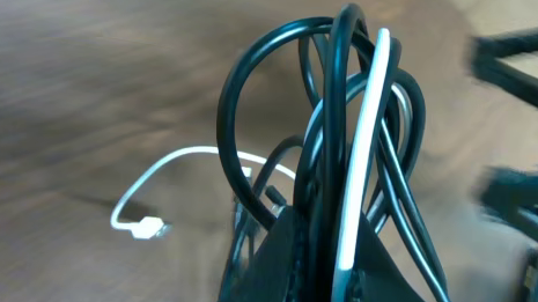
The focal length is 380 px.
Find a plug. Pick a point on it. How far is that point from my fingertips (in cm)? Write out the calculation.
Where the fingertips would meet: pixel (321, 230), depth ≈ 9.5 cm
Plug: pixel (149, 229), depth ≈ 28.7 cm
Forward = object depth - fingertip depth = 28.7 - 9.5 = 19.2 cm
Right of the fingertips ≈ -13.4 cm
Down from the fingertips ≈ 6.8 cm
Straight-line distance = √(forward² + right² + down²) = √(19.2² + (-13.4)² + 6.8²) = 24.4 cm
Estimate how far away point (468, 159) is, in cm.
54.9
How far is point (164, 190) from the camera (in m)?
0.307
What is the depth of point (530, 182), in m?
0.120
